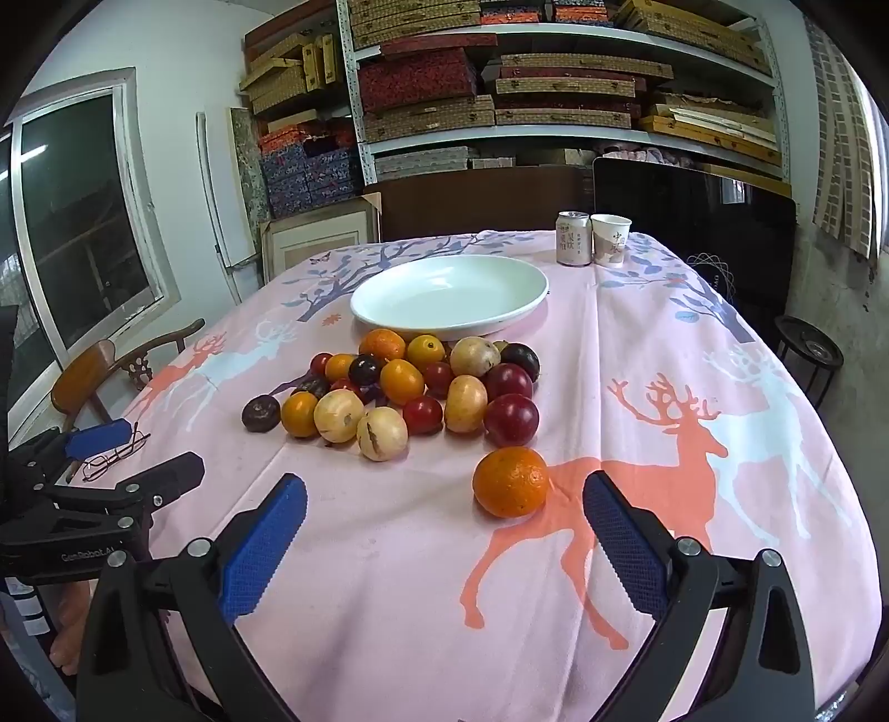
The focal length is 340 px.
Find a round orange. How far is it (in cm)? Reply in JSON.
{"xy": [510, 482], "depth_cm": 17.9}
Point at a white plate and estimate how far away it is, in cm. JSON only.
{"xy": [449, 296], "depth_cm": 46.3}
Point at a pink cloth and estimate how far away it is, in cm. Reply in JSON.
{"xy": [405, 602], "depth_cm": 15.5}
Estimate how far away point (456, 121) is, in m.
1.03
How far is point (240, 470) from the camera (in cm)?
24.8
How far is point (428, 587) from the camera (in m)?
0.16
